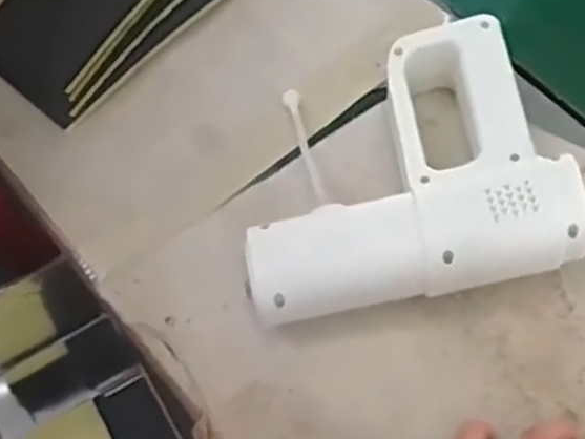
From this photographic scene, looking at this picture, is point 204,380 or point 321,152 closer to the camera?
point 204,380

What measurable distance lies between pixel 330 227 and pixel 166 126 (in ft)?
0.58

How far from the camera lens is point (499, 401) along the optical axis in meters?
0.46

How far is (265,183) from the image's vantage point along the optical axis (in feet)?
1.83

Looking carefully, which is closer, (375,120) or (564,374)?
(564,374)

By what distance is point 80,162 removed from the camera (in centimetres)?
57.4

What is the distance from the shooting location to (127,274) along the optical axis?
0.52m

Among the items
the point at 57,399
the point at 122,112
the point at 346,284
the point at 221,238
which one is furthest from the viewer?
the point at 57,399

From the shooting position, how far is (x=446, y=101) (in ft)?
1.90

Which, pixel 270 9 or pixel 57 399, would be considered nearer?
pixel 270 9

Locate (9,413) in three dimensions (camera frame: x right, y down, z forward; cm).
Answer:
(-44.1, 30.3, 118.3)

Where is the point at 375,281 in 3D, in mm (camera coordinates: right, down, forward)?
(51, 39, 467)

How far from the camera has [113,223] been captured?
21.34 inches

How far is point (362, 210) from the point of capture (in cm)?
48.3

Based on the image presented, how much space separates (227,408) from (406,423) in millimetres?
112

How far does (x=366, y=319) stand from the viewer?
0.49 metres

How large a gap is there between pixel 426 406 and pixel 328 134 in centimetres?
21.6

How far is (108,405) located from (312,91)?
787mm

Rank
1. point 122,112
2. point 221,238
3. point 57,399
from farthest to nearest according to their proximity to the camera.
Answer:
point 57,399, point 122,112, point 221,238

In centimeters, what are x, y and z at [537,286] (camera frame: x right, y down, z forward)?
(16.0, 4.4, 49.6)

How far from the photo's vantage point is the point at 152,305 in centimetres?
51.0

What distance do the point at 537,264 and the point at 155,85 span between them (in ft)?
1.04

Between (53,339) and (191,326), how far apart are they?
62.2 centimetres
